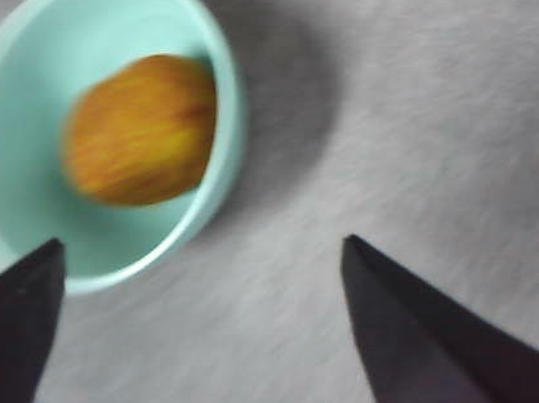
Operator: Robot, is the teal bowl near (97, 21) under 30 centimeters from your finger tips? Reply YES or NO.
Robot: YES
